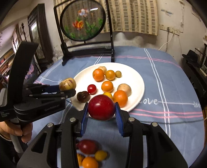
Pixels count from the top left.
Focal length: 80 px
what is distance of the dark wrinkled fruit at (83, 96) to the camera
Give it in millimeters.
234
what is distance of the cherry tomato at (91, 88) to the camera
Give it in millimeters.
253
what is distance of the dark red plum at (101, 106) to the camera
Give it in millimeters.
94
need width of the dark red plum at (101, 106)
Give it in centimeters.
3.6
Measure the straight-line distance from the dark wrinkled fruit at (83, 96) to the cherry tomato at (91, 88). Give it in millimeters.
39
